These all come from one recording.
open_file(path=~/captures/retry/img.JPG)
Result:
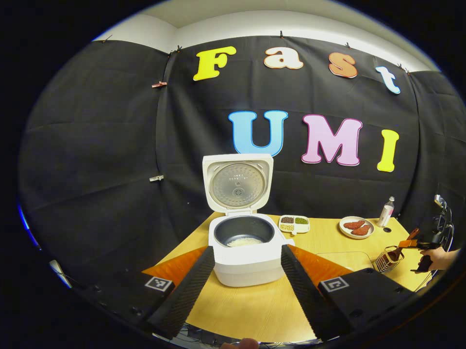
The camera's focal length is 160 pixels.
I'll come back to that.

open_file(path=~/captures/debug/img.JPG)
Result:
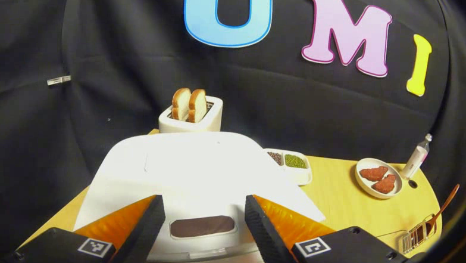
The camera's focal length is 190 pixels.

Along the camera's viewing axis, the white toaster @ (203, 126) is 0.412m out.
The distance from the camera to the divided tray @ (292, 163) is 0.541m.
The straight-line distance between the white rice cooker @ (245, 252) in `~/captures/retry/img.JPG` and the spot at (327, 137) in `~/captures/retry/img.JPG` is 0.744m.
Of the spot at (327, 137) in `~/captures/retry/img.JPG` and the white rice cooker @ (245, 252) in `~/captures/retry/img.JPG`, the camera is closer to the white rice cooker @ (245, 252) in `~/captures/retry/img.JPG`.
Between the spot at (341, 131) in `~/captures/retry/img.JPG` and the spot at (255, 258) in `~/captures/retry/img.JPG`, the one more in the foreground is the spot at (255, 258) in `~/captures/retry/img.JPG`.
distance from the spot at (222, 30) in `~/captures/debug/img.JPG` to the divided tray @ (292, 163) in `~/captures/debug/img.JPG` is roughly 0.503m
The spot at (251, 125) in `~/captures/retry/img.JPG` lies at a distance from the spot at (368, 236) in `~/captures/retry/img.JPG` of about 0.905m.
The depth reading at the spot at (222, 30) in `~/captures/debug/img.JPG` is 0.513m.
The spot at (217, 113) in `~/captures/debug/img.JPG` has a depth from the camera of 0.488m.
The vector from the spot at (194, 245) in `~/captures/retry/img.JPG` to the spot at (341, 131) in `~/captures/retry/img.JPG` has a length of 0.975m.
